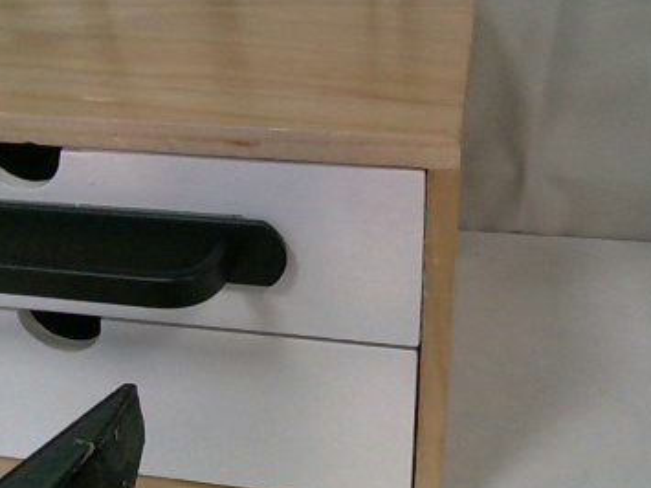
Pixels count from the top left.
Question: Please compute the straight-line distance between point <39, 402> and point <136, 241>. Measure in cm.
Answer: 13.2 cm

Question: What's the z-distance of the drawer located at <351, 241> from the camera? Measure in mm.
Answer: 278 mm

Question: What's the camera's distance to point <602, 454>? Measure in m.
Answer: 0.402 m

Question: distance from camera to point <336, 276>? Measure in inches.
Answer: 11.3 in

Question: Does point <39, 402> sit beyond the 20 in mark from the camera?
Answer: No

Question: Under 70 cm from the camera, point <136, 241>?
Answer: Yes

